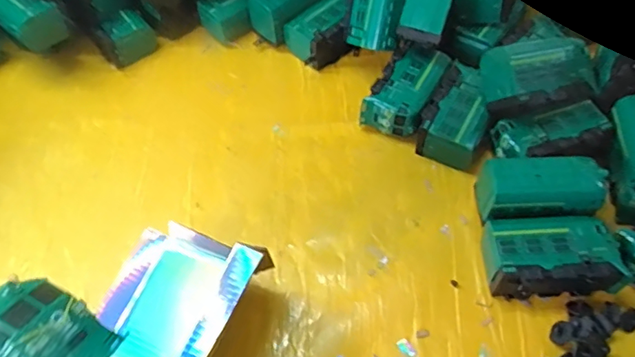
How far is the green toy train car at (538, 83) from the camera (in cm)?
44.2
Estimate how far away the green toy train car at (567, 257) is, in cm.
39.2
